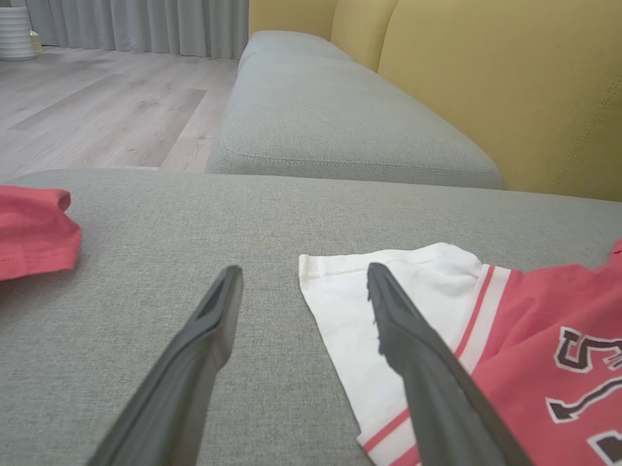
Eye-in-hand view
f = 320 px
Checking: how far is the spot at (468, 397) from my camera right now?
60 mm
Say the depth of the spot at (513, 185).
648 mm
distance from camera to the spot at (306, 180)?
384 mm
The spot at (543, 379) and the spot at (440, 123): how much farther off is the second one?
572 mm
